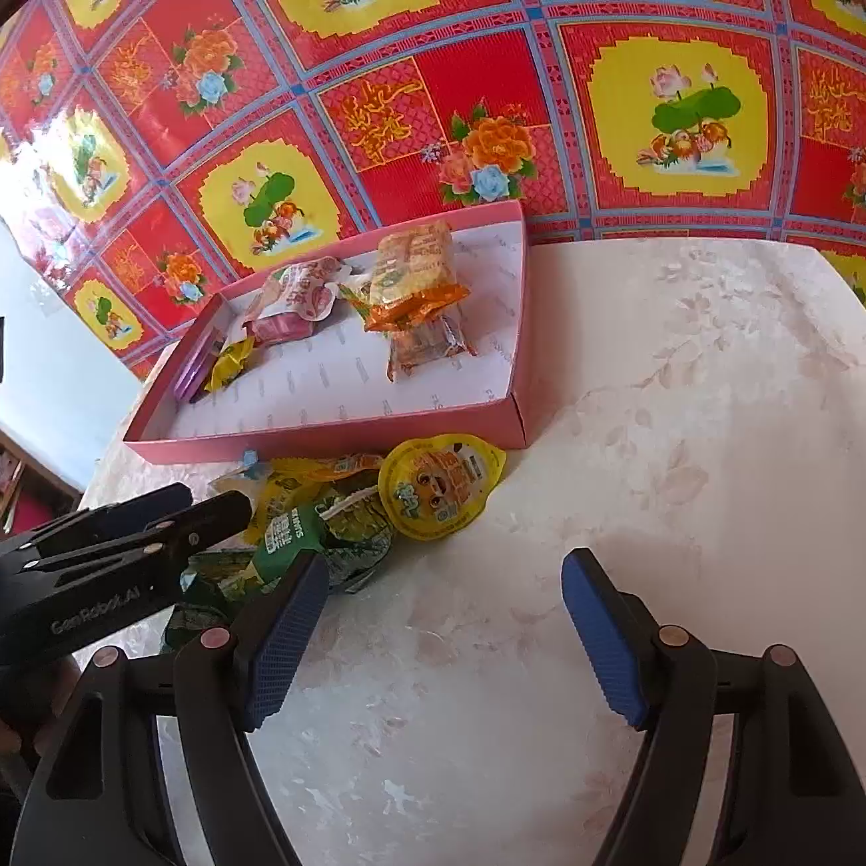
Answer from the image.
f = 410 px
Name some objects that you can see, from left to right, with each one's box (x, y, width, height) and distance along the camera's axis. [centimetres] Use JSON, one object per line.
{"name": "pink cardboard box", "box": [124, 201, 407, 263], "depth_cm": 22.0}
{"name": "green snack package", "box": [161, 548, 110, 104], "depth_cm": 13.8}
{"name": "yellow wrapped candy", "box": [205, 336, 49, 57], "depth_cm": 25.2}
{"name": "pink snack package", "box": [242, 256, 110, 90], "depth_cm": 24.1}
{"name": "yellow snack package", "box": [243, 454, 140, 90], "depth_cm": 17.3}
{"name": "green snack package", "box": [252, 488, 142, 104], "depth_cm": 12.6}
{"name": "orange wrapped cracker", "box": [365, 220, 104, 111], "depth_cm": 17.3}
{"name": "yellow snack package", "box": [378, 434, 128, 107], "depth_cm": 14.3}

